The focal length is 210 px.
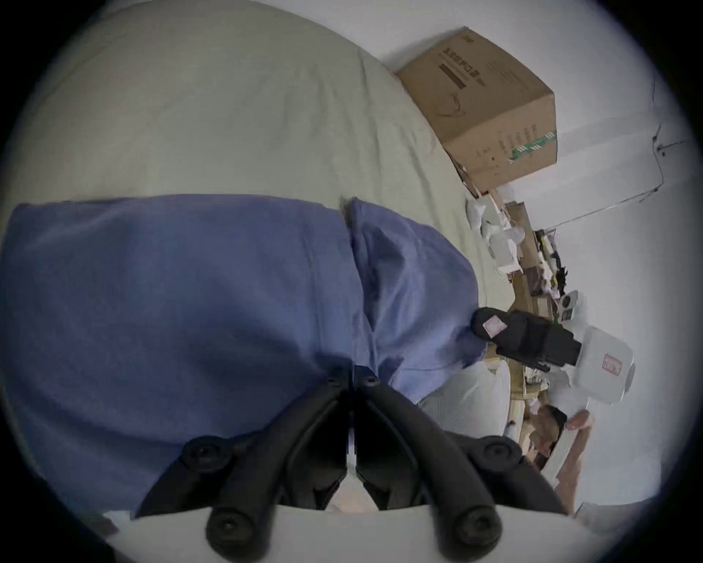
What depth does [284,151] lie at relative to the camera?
0.14 metres

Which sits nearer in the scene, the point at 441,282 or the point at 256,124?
the point at 256,124

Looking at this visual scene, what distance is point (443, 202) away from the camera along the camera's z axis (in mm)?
347

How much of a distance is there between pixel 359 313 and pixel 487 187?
1.11 metres

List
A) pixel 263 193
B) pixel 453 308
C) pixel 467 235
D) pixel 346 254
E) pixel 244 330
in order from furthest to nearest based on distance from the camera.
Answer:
pixel 467 235
pixel 453 308
pixel 346 254
pixel 263 193
pixel 244 330

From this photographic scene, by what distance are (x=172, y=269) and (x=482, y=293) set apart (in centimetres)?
47.3

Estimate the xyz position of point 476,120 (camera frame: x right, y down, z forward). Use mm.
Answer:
(416, -543, 474)

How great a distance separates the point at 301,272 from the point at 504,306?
701 mm

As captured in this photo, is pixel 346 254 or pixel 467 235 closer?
pixel 346 254

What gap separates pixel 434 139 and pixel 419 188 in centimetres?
42.4

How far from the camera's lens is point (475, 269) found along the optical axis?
38.2cm

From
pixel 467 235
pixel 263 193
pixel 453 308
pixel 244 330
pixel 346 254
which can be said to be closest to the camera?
pixel 244 330

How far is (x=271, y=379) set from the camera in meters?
0.10

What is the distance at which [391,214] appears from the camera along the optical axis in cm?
17.9

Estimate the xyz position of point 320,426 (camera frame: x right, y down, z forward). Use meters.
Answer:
(-0.012, 0.052, 0.064)

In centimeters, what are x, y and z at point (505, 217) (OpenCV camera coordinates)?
(60.0, -25.4, 64.6)

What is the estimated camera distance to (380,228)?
0.528 ft

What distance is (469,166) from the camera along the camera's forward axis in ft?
2.25

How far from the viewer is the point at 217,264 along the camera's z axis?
0.09m

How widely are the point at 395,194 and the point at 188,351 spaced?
24.3 centimetres

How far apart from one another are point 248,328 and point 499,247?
2.489 ft

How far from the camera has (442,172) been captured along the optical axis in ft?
1.39

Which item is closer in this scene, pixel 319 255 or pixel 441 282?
pixel 319 255
